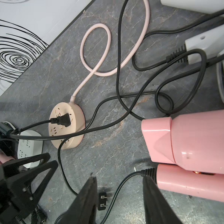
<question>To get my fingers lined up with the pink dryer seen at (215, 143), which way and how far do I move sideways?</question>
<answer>Looks like 0.094 metres right.</answer>
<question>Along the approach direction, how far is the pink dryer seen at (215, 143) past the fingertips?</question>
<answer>0.035 metres from the fingertips.</answer>
